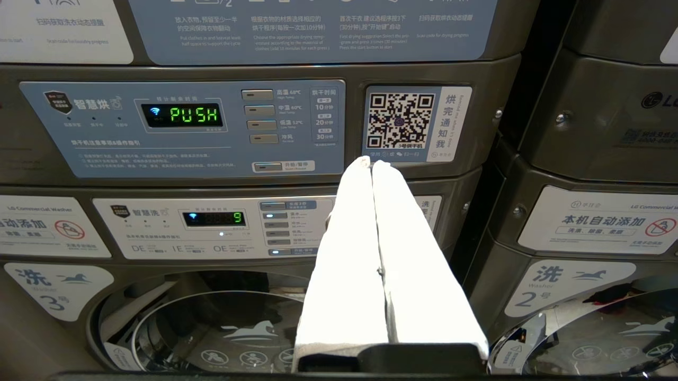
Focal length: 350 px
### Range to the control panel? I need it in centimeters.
32.8 centimetres.

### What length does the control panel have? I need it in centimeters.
28.9 centimetres.

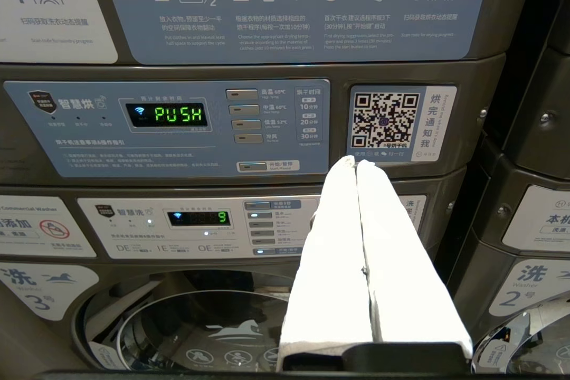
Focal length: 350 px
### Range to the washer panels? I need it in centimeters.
32.6 centimetres.

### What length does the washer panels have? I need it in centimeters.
28.9 centimetres.

